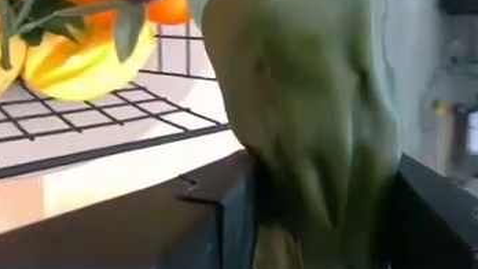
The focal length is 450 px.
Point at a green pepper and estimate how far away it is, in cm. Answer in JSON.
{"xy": [309, 51], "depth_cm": 8.3}
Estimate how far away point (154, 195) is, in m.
0.068
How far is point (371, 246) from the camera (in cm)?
9.0
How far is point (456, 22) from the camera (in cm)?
279.2
